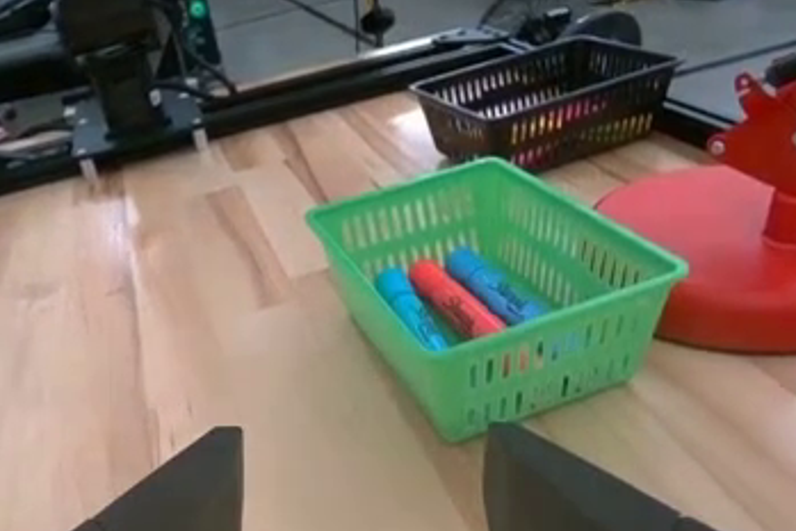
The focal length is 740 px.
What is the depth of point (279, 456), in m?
0.32
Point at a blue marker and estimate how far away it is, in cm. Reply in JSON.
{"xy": [484, 288], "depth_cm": 36.7}
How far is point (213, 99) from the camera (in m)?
0.75
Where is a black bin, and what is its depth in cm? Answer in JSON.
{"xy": [546, 105], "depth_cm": 48.0}
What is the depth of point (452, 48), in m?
0.78
